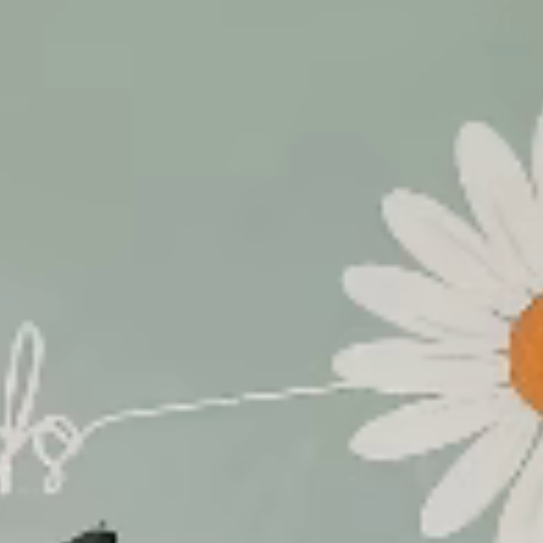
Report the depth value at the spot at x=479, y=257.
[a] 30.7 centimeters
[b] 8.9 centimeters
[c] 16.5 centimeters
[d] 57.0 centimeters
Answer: a
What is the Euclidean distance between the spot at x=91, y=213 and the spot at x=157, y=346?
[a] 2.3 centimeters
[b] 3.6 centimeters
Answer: b
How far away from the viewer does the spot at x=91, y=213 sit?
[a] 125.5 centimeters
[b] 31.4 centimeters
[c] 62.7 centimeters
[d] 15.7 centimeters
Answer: b
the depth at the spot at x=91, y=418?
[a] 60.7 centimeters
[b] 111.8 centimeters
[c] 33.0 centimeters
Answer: c
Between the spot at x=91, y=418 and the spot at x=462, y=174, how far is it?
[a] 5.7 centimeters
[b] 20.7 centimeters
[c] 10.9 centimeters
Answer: c
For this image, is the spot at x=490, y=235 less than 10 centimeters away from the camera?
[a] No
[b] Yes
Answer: a
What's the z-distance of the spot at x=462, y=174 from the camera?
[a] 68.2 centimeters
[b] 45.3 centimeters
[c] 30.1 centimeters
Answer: c
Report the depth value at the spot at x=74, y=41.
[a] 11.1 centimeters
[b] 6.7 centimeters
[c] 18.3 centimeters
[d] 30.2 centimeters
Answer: d
